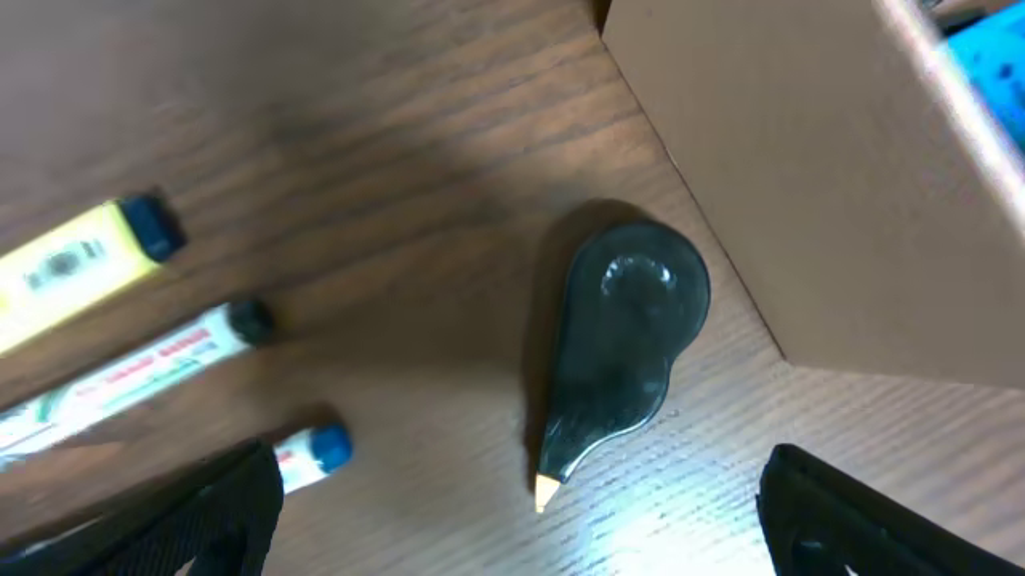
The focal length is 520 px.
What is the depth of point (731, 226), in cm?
17.0
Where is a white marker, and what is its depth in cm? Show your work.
Location: (130, 368)
Edge pixels: (118, 359), (140, 402)
Size in the image = sqrt((140 - 118)^2 + (402 - 359)^2) = 48 px
Actual size: about 1.5 cm
Distance from the camera = focal length * actual size / size in the image = 520 * 1.5 / 48 = 16.2 cm
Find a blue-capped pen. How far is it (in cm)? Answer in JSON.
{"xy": [313, 453], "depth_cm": 15.8}
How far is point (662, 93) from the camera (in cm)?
16.8
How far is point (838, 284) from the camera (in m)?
0.13
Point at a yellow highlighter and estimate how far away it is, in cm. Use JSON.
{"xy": [80, 263], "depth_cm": 16.1}
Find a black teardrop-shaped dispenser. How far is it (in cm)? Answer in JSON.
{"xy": [623, 346], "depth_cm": 16.2}
